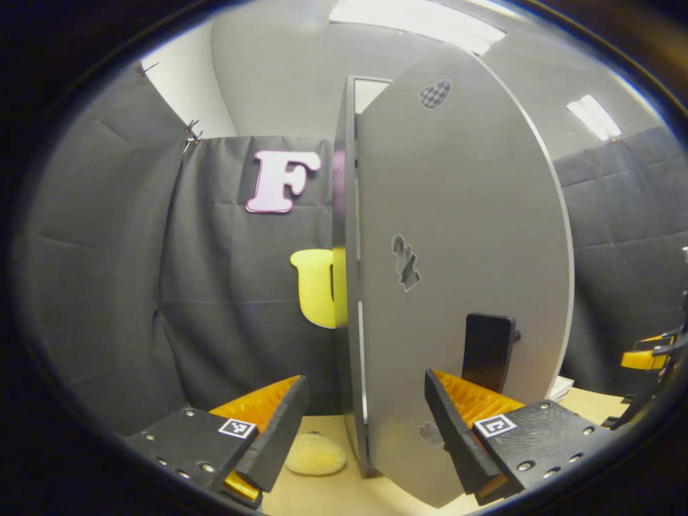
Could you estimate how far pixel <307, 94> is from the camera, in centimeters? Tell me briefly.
The estimated depth of pixel <307, 94> from the camera is 163.0 centimeters.
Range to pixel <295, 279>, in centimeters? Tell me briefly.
Seen from the camera, pixel <295, 279> lies at a depth of 78.2 centimeters.
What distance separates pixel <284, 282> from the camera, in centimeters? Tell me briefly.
Relative to the camera, pixel <284, 282> sits at a depth of 77.0 centimeters.
